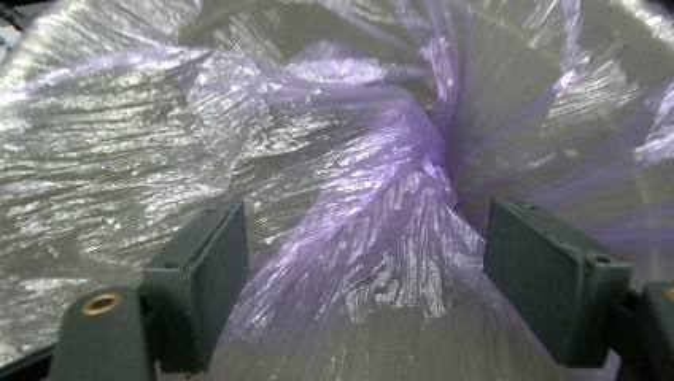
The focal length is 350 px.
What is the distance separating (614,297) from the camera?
0.213ft

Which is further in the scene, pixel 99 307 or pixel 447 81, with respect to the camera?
pixel 447 81

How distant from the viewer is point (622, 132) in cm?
13.3

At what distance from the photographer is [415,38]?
17.6 centimetres

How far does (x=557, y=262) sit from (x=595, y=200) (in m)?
0.09

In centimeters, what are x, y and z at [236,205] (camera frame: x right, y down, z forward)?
(-2.7, 0.4, 9.4)

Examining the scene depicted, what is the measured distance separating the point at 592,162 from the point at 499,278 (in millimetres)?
85

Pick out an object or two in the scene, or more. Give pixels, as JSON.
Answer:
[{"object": "bag", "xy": [374, 215]}]

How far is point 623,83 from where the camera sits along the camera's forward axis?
5.18 inches

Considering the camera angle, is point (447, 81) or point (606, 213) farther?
point (447, 81)

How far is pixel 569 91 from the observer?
146 millimetres

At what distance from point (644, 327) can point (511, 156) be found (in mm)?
121

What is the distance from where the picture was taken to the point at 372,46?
0.18 m

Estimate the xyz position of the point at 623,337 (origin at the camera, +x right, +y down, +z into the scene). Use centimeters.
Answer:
(5.2, 2.7, 6.2)

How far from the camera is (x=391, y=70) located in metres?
0.18

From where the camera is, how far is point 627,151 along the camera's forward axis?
0.13 meters

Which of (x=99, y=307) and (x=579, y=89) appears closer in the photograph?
(x=99, y=307)
